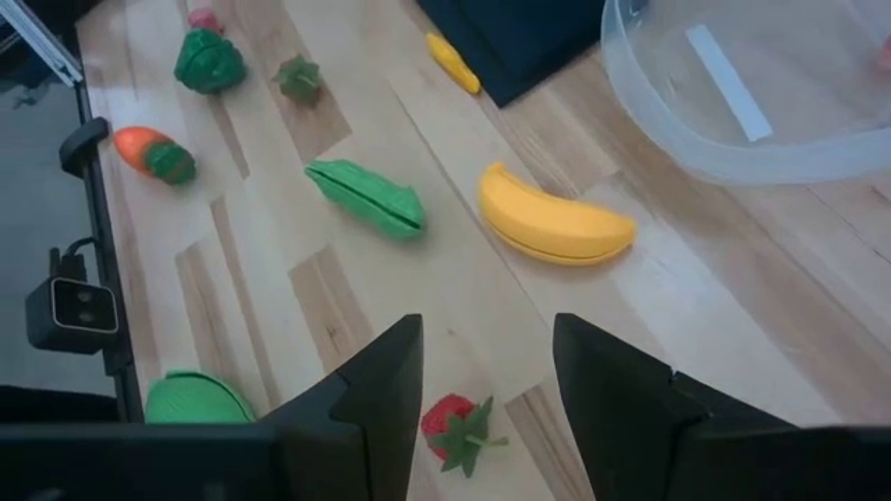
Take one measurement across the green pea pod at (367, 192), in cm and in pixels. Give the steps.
True size ≈ 3.0 cm
Endpoints: (355, 215), (378, 176)
Size in pixels = √((378 − 355)² + (215 − 176)²) = 45 px
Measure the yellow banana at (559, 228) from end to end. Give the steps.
True size ≈ 8.3 cm
Endpoints: (480, 194), (617, 253)
Size in pixels = √((617 − 480)² + (253 − 194)²) = 149 px
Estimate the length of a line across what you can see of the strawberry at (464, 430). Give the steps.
True size ≈ 3.3 cm
Endpoints: (445, 396), (478, 453)
Size in pixels = √((478 − 445)² + (453 − 396)²) = 66 px
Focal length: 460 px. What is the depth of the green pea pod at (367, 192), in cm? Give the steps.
Distance from the camera = focal length × true size ÷ size in pixels = 460 × 3.0 ÷ 45 = 30.7 cm
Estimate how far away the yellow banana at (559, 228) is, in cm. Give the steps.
Distance from the camera = focal length × true size ÷ size in pixels = 460 × 8.3 ÷ 149 = 25.6 cm
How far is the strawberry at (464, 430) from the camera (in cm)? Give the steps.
Distance from the camera = focal length × true size ÷ size in pixels = 460 × 3.3 ÷ 66 = 23.0 cm
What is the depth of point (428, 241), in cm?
29.8
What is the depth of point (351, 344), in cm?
29.0
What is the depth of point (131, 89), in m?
0.46
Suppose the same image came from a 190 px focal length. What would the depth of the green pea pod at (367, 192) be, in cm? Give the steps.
Distance from the camera = focal length × true size ÷ size in pixels = 190 × 3.0 ÷ 45 = 12.7 cm
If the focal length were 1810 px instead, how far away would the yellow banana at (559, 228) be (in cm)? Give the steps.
Distance from the camera = focal length × true size ÷ size in pixels = 1810 × 8.3 ÷ 149 = 100.8 cm
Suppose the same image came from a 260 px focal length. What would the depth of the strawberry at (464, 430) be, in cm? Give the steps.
Distance from the camera = focal length × true size ÷ size in pixels = 260 × 3.3 ÷ 66 = 13.0 cm
